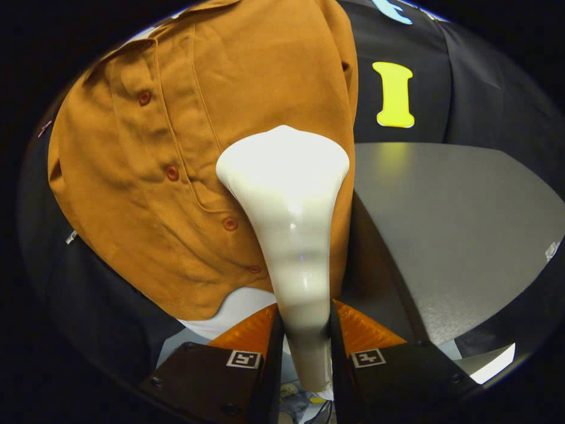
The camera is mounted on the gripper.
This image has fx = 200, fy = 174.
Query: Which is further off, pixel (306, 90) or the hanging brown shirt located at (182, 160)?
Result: the hanging brown shirt located at (182, 160)
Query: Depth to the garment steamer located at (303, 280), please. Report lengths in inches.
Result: 4.4 in
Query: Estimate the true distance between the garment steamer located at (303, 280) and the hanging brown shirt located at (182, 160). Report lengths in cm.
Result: 15.5 cm
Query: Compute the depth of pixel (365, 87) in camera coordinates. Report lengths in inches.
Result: 19.5 in
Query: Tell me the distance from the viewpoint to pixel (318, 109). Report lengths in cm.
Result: 14.3 cm
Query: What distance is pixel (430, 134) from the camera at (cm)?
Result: 61.8 cm
